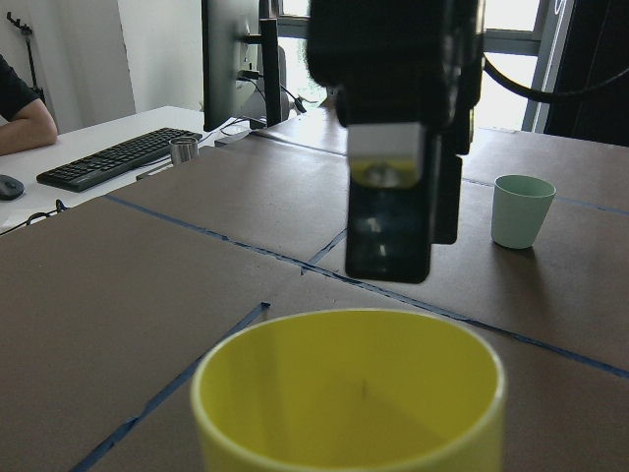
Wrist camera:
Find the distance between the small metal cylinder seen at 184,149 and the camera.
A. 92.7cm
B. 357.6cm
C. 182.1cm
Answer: A
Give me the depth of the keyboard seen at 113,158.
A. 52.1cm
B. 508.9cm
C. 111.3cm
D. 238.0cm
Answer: C
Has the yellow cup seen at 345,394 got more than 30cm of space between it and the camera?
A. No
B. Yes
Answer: A
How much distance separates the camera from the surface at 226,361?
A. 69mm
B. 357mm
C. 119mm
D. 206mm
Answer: C
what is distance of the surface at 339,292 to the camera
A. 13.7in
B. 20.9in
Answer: B
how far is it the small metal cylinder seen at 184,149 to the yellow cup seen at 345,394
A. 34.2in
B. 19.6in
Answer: A
